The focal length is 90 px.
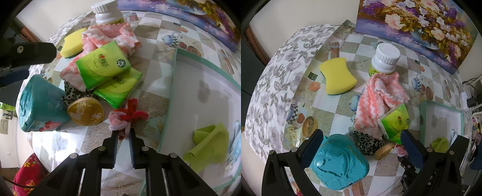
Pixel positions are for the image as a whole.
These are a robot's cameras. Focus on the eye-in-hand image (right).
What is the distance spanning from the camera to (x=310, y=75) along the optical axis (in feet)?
0.71

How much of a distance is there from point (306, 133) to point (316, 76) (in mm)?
151

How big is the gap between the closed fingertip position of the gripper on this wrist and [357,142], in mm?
85

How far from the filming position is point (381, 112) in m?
0.17

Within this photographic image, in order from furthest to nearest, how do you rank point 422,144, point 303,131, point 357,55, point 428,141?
point 357,55 → point 428,141 → point 303,131 → point 422,144

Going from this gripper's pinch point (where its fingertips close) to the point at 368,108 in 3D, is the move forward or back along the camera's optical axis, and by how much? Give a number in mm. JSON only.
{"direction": "forward", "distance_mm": 59}

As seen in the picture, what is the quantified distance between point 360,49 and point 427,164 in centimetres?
33.9

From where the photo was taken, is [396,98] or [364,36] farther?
[364,36]

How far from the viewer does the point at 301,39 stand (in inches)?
11.45

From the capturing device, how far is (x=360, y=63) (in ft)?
0.86

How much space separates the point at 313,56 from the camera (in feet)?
0.85

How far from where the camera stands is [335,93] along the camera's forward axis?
210mm

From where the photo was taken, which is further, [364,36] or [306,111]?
[364,36]

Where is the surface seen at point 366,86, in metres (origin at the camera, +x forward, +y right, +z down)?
(0.236, 0.014, -0.044)

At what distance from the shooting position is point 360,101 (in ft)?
0.65

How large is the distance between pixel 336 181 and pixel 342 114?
0.15 m

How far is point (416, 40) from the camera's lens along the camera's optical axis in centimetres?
27.9

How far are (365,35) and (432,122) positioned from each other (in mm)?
412

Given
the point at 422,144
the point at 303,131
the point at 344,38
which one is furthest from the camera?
the point at 344,38

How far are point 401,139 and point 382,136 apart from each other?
0.291 feet

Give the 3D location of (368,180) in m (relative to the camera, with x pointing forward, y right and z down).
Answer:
(0.166, 0.018, 0.185)

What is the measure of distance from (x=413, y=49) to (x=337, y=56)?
1.096 ft

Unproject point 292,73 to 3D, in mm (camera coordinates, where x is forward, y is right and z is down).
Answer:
(233, -226, -99)

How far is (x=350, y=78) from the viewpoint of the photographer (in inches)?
8.29

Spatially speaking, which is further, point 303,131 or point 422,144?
point 303,131

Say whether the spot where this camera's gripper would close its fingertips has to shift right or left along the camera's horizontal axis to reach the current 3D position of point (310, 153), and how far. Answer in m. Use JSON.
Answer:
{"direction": "left", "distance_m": 0.050}

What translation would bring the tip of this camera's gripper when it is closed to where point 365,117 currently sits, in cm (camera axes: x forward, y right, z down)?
(4.1, 0.7, -0.9)
